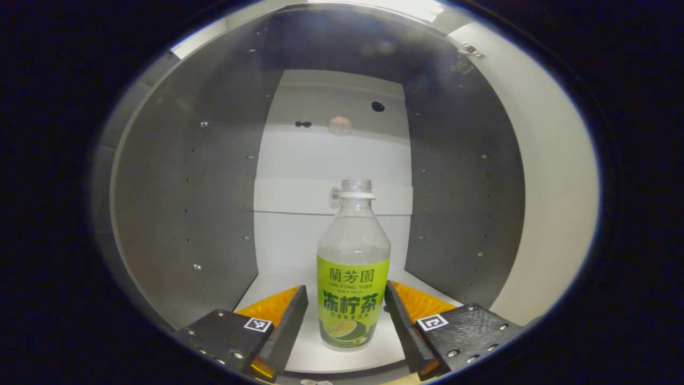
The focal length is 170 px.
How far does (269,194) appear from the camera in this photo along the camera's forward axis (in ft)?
1.04

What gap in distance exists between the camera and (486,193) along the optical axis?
180 mm

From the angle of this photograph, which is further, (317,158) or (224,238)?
(317,158)

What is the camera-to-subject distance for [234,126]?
19.9 cm

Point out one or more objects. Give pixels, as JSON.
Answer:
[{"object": "cabinet", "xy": [187, 203]}, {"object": "clear bottle", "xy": [353, 268]}]

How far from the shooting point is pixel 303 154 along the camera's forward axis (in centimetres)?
33.8

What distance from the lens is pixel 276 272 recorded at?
1.033ft

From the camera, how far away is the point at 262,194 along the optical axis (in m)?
0.32

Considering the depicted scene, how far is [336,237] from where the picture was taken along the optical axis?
12.1 cm

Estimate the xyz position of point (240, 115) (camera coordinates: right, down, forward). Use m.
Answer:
(-0.158, -0.138, 0.208)

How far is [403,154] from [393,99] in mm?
190

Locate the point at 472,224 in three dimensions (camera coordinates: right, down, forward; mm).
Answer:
(202, 55, 203)

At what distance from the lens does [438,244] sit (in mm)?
274

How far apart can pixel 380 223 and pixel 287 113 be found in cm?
35.1

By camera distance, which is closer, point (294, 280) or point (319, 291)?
point (319, 291)

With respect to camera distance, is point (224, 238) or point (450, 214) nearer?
point (224, 238)

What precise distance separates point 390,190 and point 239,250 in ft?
1.11

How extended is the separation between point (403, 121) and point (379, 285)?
0.43m
